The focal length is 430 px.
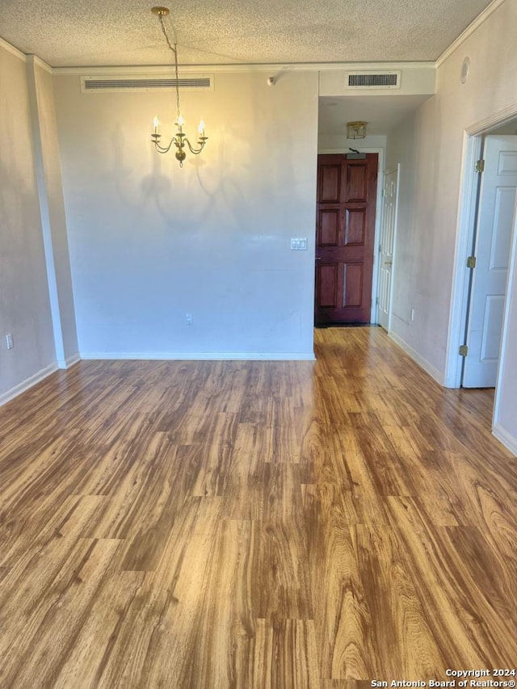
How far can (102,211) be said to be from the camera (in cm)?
442

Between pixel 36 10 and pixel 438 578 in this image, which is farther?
pixel 36 10

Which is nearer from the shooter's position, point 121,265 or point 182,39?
point 182,39

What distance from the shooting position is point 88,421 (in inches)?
125

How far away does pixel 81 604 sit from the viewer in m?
1.58

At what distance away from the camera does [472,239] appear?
346cm

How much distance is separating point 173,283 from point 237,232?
0.87 m

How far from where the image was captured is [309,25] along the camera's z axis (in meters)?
3.24

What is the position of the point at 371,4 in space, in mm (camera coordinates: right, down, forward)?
(766, -2313, 2938)

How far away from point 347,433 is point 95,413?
74.6 inches

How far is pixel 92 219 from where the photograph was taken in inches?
175

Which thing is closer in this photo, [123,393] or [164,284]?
[123,393]

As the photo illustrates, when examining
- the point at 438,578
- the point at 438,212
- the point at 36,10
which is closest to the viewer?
the point at 438,578

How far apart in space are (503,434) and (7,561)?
2811 millimetres

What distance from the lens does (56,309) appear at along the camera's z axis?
14.1 ft

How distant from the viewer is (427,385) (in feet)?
12.6

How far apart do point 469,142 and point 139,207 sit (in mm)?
3037

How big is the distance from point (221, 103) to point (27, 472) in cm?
359

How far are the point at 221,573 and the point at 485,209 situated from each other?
10.5 feet

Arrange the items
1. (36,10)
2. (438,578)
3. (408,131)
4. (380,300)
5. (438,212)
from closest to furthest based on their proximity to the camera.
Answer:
(438,578) < (36,10) < (438,212) < (408,131) < (380,300)

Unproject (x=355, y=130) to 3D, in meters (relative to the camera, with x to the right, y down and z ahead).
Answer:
(1.22, -2.68, 5.40)

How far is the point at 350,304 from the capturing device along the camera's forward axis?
6473 millimetres

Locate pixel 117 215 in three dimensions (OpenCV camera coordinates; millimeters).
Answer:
(-1442, -1322, 4418)
